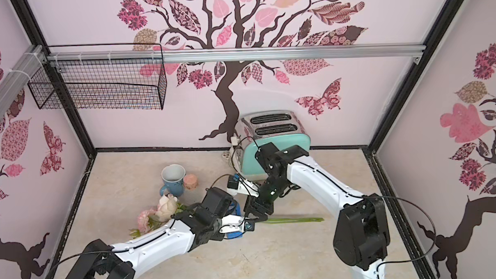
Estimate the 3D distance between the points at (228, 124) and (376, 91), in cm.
56.4
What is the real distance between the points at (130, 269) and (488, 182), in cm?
87.5
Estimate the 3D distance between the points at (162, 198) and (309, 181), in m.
0.423
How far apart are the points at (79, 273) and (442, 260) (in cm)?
101.2
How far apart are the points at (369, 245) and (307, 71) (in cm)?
67.5
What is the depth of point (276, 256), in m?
0.938
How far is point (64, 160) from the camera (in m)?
1.071
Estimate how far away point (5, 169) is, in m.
0.784
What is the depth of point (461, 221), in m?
0.839
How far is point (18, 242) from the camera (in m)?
0.838
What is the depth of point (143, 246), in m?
0.523
